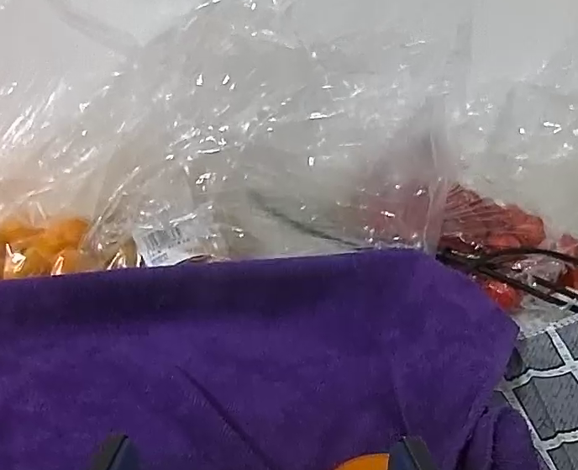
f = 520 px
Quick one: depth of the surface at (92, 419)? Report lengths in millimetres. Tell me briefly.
The surface at (92, 419) sits about 212 mm away.
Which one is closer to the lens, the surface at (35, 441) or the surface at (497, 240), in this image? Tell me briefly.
It's the surface at (35, 441).
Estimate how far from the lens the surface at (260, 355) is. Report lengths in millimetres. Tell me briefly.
I'd estimate 251 mm.
